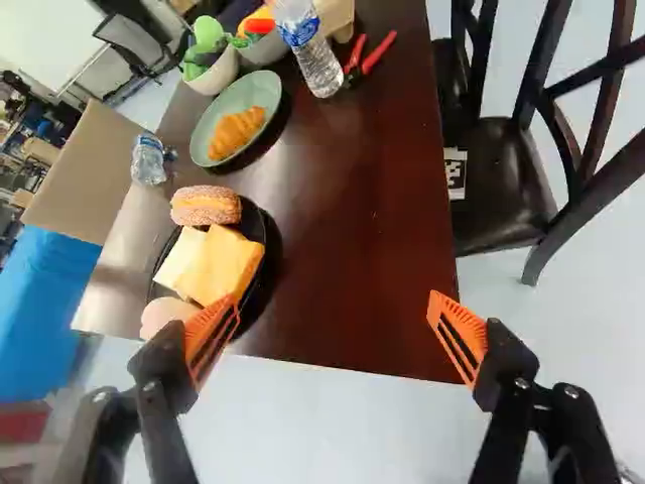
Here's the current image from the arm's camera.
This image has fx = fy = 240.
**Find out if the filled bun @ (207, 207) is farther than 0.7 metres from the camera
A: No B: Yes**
A

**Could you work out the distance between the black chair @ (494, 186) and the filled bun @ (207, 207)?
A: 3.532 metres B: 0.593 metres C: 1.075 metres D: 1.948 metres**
B

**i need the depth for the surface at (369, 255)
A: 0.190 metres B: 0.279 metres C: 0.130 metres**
B

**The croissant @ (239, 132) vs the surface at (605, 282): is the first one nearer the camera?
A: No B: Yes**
B

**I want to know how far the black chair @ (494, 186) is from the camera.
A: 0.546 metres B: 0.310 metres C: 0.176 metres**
A

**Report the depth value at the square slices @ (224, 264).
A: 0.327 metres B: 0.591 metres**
A

